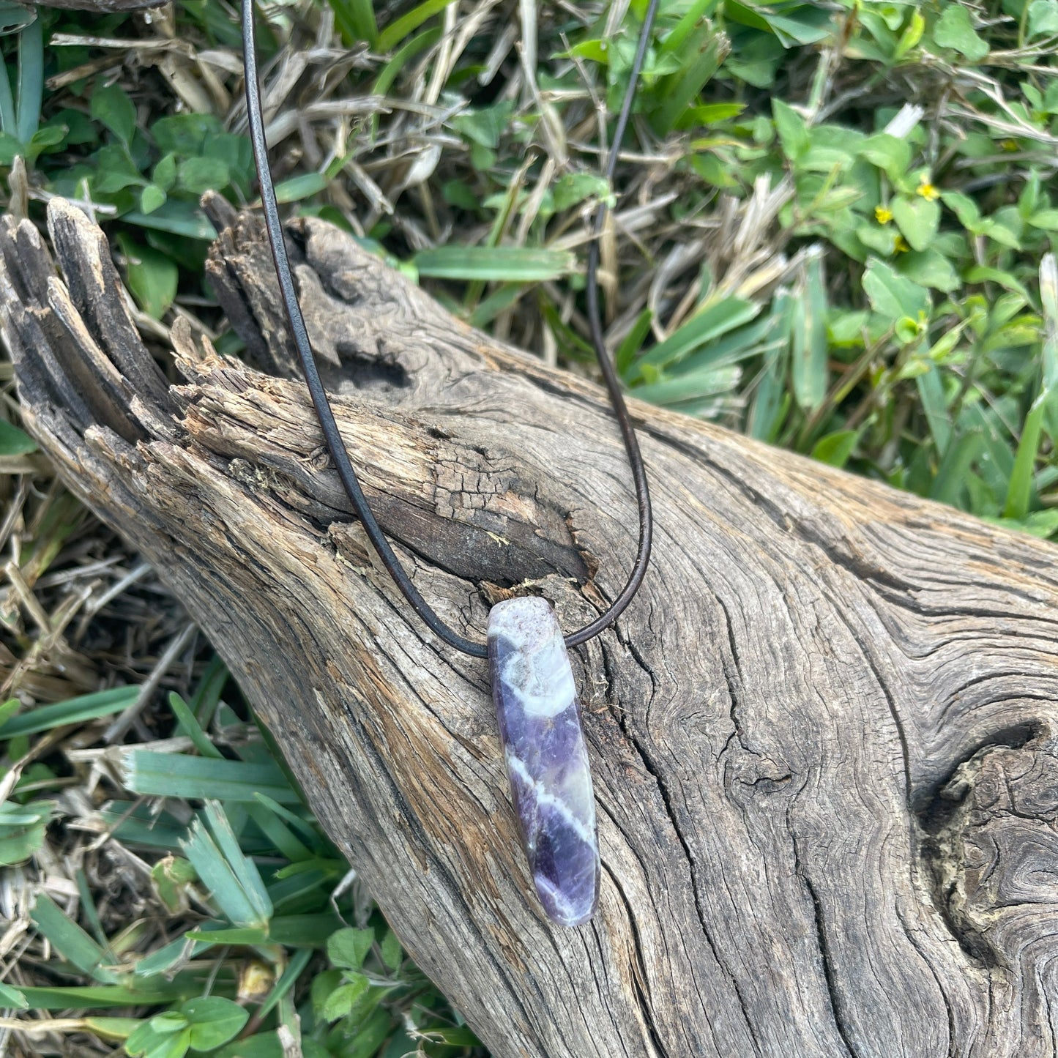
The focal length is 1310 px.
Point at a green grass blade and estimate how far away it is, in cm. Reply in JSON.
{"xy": [204, 777], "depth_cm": 25.1}
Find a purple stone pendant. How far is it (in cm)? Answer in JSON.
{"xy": [546, 755], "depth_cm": 20.2}
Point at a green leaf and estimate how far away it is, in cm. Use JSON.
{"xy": [102, 996], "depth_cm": 24.4}
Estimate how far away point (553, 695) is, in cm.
20.5
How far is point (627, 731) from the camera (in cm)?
21.3
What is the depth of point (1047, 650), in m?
0.22
